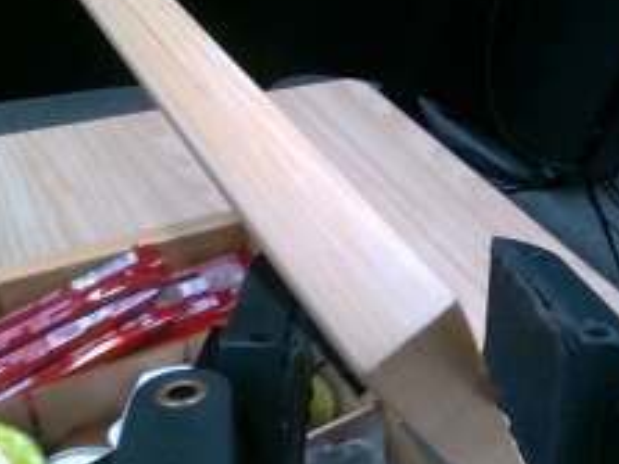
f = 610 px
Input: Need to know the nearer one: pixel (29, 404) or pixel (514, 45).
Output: Of pixel (29, 404) and pixel (514, 45), the one in front from the camera's view is pixel (29, 404).
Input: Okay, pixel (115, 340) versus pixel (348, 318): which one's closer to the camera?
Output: Of pixel (115, 340) and pixel (348, 318), nearest the camera position is pixel (348, 318).
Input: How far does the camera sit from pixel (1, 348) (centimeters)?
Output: The distance between the lens and pixel (1, 348) is 28.9 cm.
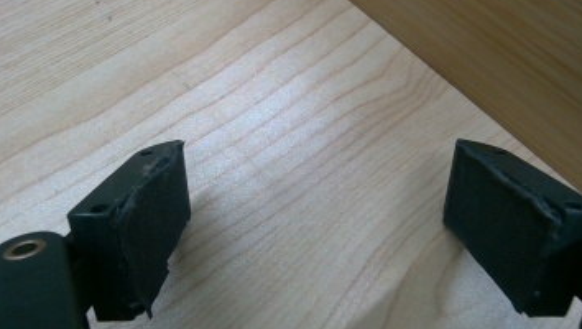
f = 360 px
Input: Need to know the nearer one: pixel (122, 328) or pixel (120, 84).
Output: Of pixel (122, 328) and pixel (120, 84), the one in front from the camera's view is pixel (122, 328).
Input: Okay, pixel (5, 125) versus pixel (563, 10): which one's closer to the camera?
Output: Of pixel (5, 125) and pixel (563, 10), nearest the camera position is pixel (563, 10).
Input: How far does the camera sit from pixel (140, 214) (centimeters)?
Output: The distance between the lens and pixel (140, 214) is 7.0 cm.
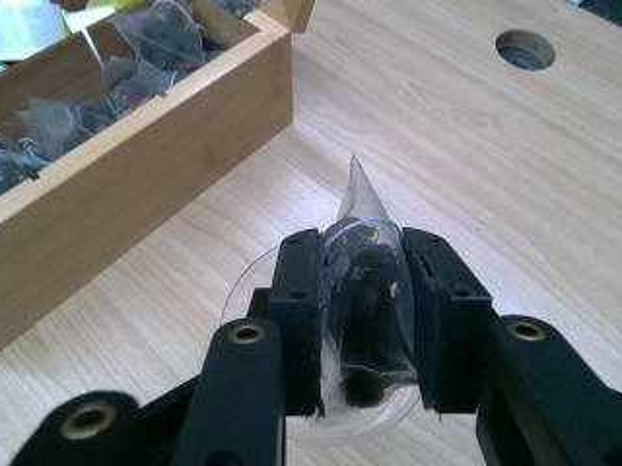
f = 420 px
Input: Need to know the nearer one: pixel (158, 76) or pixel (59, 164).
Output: Of pixel (158, 76) and pixel (59, 164), the one in front from the camera's view is pixel (59, 164).
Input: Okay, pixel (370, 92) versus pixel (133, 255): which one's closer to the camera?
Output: Of pixel (370, 92) and pixel (133, 255), nearest the camera position is pixel (133, 255).
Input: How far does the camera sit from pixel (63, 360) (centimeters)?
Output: The distance between the lens and pixel (63, 360) is 22.4 cm.
